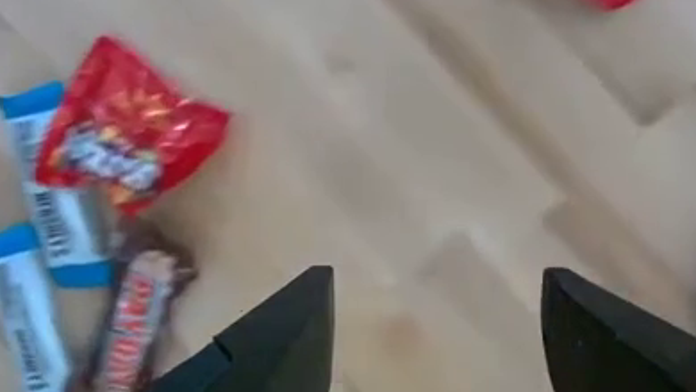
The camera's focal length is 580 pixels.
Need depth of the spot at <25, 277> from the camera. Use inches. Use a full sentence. From the look of it, the spot at <25, 277> is 11.1 inches from the camera.
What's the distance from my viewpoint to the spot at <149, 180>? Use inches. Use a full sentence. The spot at <149, 180> lies at roughly 9.6 inches from the camera.
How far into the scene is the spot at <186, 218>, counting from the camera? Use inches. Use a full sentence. The image puts the spot at <186, 218> at a depth of 10.8 inches.
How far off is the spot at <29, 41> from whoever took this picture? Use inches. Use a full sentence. The estimated depth of the spot at <29, 41> from the camera is 10.8 inches.
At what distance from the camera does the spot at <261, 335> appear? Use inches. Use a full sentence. In this image, the depth of the spot at <261, 335> is roughly 3.0 inches.
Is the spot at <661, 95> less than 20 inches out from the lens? yes
